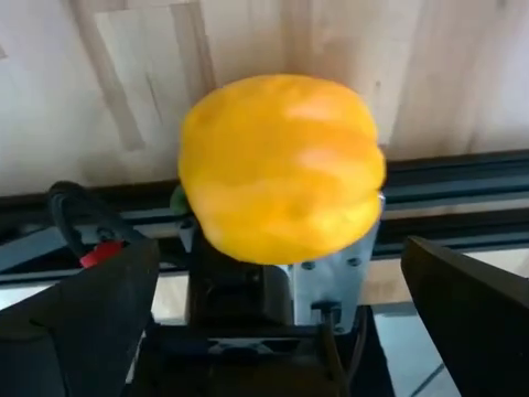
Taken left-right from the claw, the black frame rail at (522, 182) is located 143 millimetres right.
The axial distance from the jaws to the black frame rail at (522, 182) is 98 millimetres.
